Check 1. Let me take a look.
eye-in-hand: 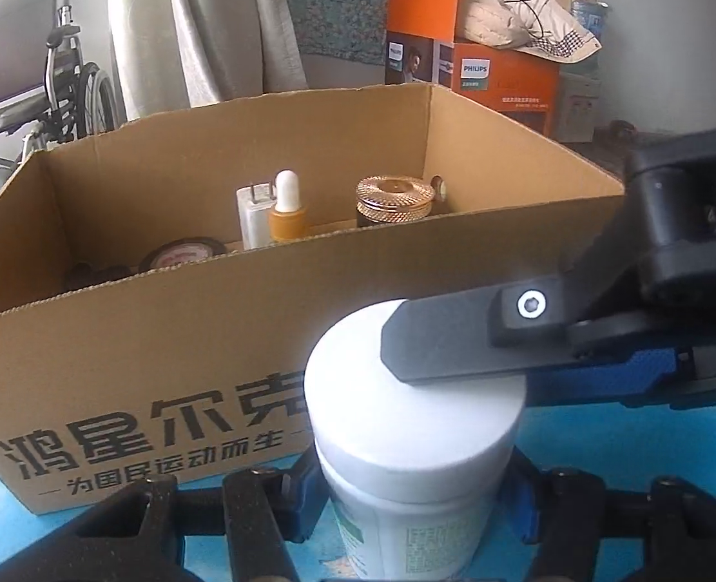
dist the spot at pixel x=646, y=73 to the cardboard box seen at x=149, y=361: 310 cm
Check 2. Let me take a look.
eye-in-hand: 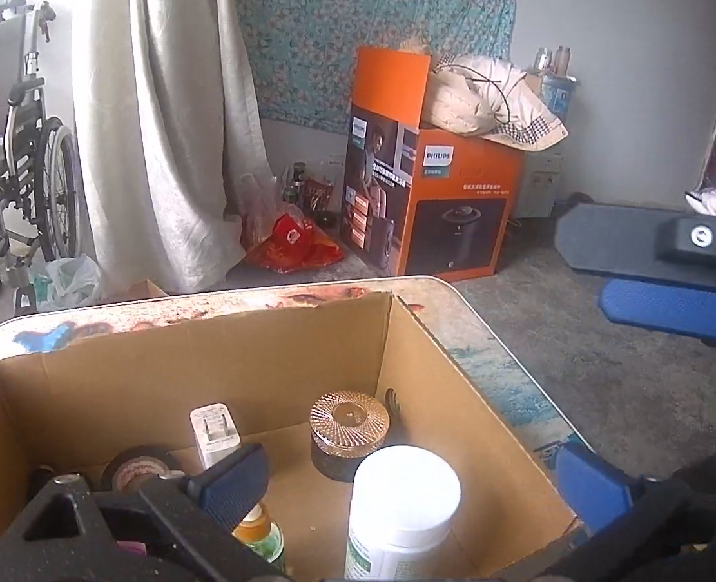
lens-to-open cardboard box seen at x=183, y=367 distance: 32 cm
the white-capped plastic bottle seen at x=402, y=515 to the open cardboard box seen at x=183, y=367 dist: 19 cm
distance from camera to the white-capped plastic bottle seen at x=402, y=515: 19 cm
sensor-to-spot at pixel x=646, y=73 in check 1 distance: 229 cm
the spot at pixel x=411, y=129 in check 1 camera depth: 37 cm
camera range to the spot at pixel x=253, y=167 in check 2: 142 cm
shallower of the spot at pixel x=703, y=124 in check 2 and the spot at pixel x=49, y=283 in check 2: the spot at pixel x=49, y=283 in check 2
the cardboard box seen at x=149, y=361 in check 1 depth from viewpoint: 15 cm
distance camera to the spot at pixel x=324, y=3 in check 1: 172 cm
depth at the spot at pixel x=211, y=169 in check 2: 129 cm
